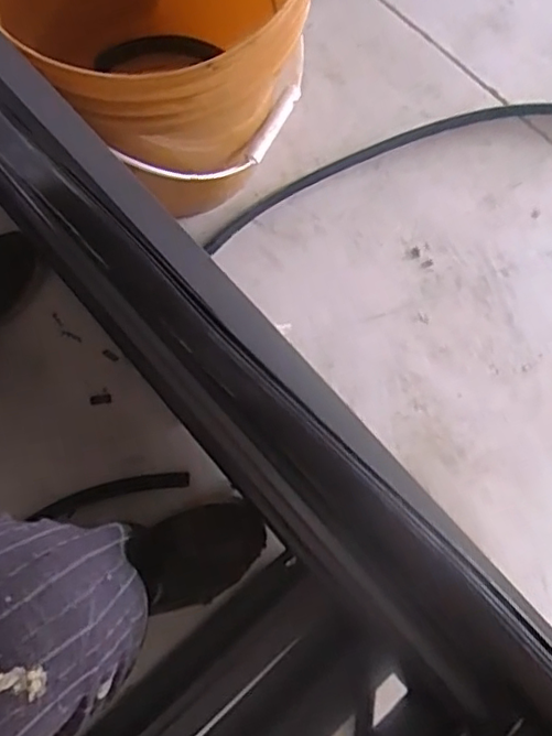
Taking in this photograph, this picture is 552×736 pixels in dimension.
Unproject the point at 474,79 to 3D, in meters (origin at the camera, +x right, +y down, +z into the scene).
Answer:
(0.287, -0.419, 0.905)

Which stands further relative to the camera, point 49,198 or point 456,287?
point 456,287

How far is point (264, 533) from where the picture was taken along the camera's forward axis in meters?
0.78

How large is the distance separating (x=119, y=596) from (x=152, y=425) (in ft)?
1.56

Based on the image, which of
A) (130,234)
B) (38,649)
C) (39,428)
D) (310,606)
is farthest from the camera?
(39,428)

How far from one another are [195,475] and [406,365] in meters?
0.30

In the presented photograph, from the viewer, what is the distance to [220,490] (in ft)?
2.59

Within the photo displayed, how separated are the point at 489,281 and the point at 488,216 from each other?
0.09m

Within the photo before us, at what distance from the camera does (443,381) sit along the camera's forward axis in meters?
0.84

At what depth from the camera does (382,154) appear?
34.03 inches

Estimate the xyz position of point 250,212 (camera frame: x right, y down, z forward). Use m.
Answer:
(-0.035, -0.211, 0.836)

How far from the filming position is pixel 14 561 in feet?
0.98

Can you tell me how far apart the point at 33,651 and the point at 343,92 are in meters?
0.81

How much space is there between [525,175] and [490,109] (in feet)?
0.34

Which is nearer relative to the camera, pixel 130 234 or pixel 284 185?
pixel 130 234

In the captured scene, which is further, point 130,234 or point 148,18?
point 148,18

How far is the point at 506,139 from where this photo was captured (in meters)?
0.89

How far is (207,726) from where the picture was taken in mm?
687

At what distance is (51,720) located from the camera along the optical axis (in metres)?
0.30

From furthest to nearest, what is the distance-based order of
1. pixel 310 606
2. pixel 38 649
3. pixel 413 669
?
pixel 310 606 > pixel 413 669 > pixel 38 649

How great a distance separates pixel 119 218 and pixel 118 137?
17.1 centimetres

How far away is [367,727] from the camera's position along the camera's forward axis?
618 millimetres

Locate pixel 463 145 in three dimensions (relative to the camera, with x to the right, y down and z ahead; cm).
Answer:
(26.0, -31.1, 88.0)
